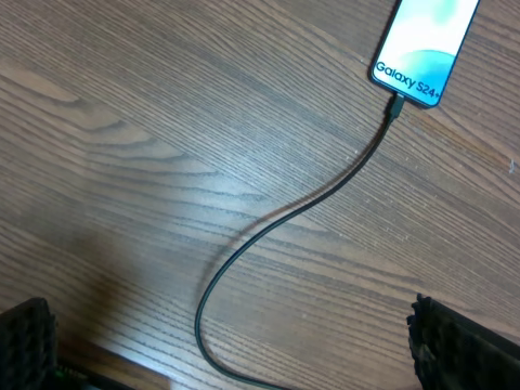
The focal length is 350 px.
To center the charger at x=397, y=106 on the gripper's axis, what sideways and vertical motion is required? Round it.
Right 17cm, up 0cm
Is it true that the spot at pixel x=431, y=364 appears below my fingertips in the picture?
Yes
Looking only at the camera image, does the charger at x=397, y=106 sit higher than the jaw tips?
Yes
